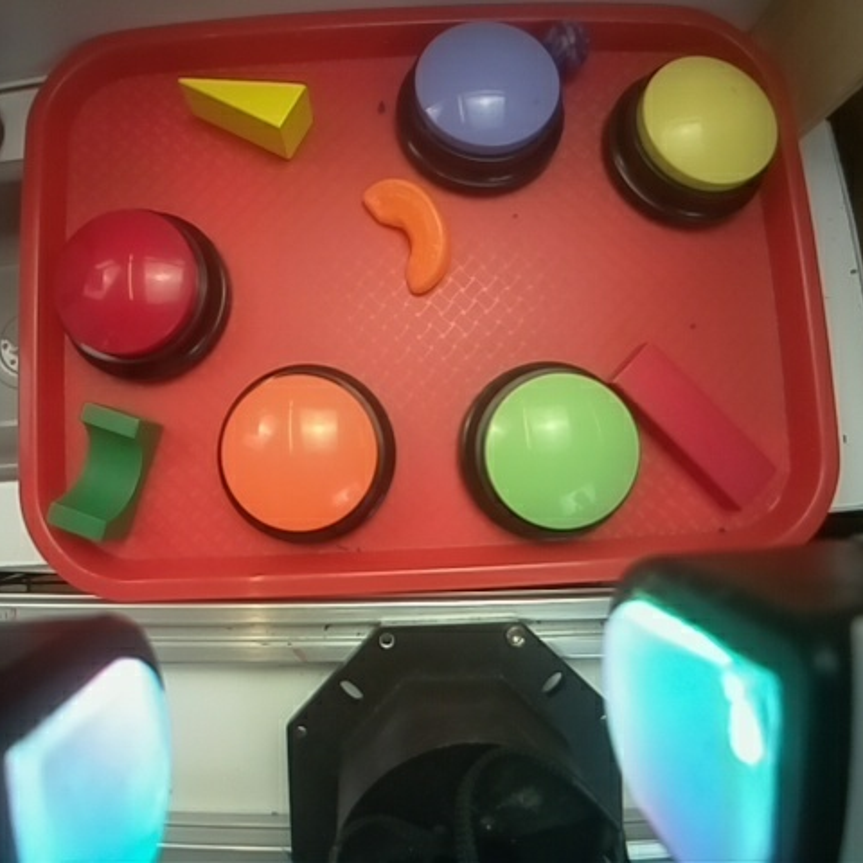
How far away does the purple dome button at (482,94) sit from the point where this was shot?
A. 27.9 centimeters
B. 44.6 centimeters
A
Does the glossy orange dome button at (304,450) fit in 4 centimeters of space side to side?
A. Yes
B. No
B
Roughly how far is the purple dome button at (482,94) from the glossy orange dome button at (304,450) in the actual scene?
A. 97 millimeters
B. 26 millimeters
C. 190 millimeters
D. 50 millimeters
C
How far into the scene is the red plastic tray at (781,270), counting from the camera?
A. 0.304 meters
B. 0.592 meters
A
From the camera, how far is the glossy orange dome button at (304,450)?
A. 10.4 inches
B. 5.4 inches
A
